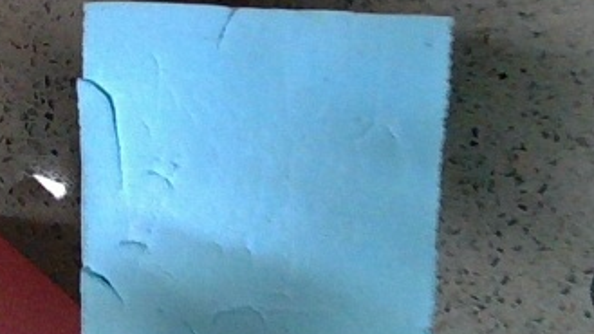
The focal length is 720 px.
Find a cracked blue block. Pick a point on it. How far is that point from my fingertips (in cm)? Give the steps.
Where the fingertips would meet: pixel (290, 266), depth: about 10.2 cm
Cracked blue block: pixel (264, 143), depth: about 11.7 cm
Ahead = object depth - fingertip depth = 11.7 - 10.2 = 1.5 cm
Right of the fingertips: about -0.3 cm
Down from the fingertips: about -1.7 cm
Straight-line distance = sqrt(ahead^2 + right^2 + down^2) = sqrt(1.5^2 + (-0.3)^2 + (-1.7)^2) = 2.3 cm
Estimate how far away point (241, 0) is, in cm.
17.3
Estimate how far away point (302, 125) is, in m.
0.117
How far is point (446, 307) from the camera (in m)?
0.179
